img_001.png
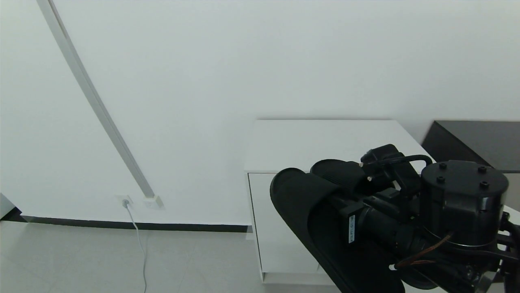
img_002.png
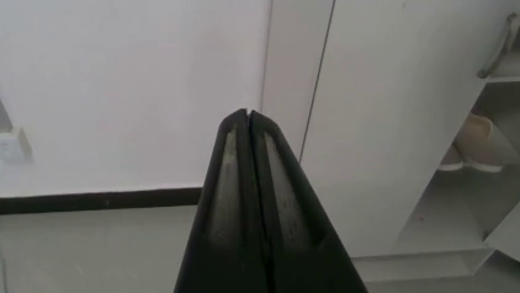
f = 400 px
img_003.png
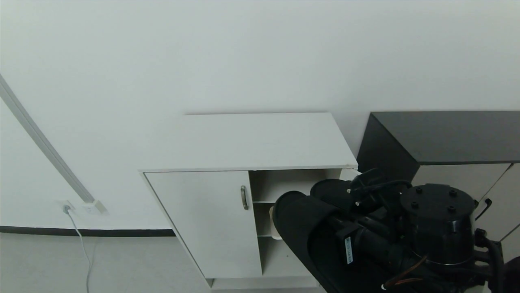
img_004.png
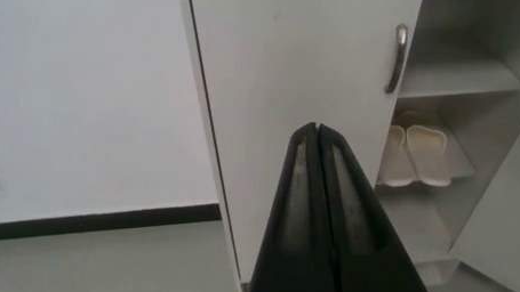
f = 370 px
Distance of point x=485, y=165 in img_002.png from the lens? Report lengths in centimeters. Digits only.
86.4
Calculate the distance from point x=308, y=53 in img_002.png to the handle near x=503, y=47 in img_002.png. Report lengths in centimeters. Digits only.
24.2
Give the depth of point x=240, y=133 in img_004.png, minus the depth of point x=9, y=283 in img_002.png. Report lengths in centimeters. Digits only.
-47.1
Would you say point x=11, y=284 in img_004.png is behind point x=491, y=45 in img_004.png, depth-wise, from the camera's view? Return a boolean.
true
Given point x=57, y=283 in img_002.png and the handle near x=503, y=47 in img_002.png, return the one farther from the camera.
point x=57, y=283 in img_002.png
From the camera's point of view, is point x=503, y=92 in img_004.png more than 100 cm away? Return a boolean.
false
